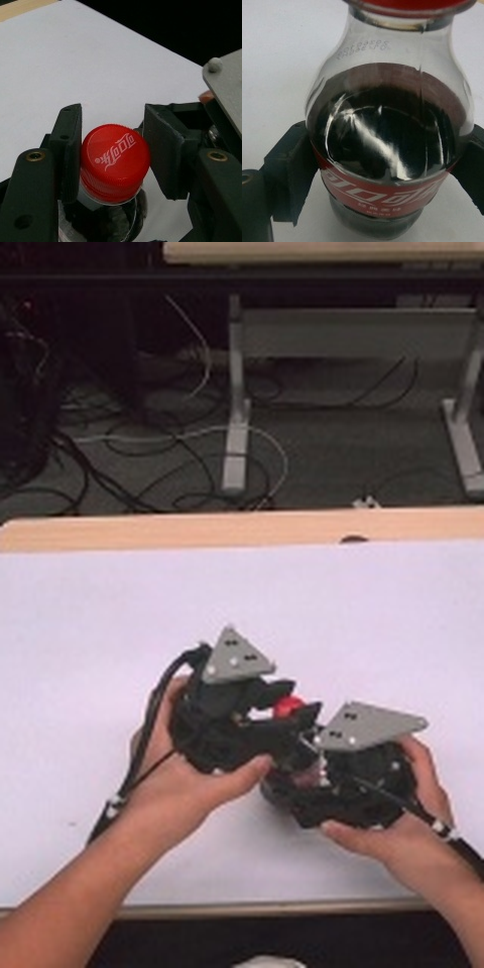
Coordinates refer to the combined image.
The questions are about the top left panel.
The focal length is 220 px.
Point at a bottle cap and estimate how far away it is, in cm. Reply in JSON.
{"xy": [115, 160], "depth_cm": 9.0}
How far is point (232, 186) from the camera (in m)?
0.059
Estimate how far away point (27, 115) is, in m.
0.317
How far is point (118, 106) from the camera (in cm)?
35.2
